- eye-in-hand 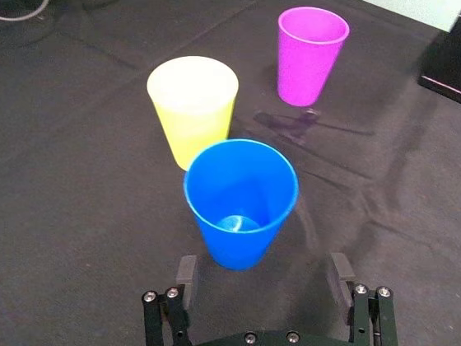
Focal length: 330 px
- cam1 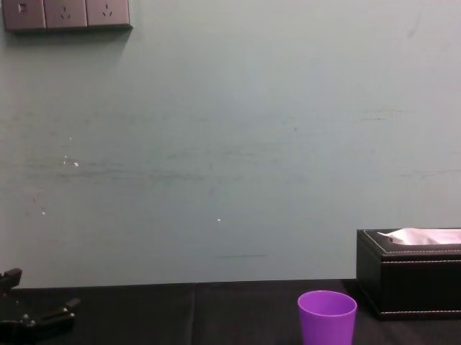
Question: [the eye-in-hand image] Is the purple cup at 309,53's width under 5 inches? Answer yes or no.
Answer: Yes.

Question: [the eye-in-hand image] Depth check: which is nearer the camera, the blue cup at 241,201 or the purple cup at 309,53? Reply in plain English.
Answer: It's the blue cup.

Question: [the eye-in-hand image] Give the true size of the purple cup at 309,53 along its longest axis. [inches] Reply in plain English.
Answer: 3.7 inches end to end.

